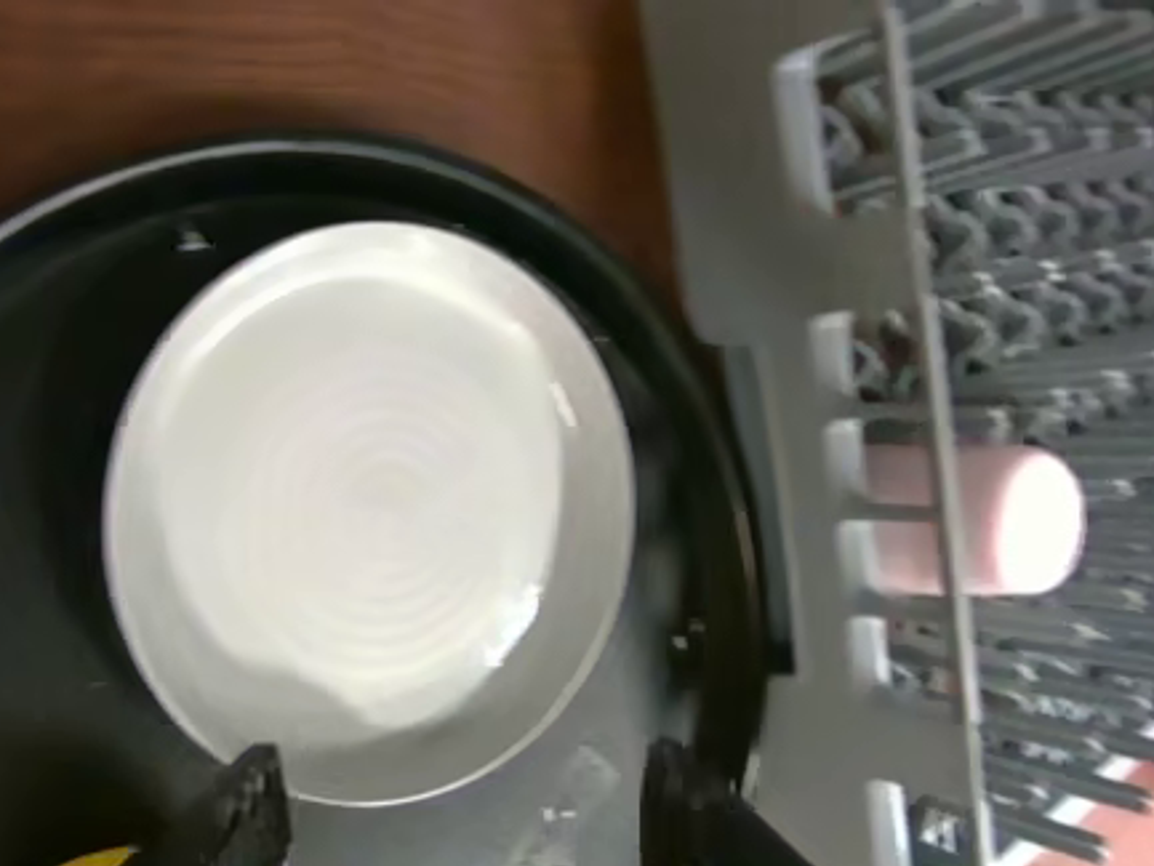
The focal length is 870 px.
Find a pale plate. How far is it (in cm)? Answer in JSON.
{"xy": [371, 507], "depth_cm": 29.6}
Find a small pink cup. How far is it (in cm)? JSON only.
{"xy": [976, 515], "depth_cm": 32.7}
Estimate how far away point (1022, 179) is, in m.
0.484
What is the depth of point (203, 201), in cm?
26.3
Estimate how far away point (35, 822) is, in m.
0.244
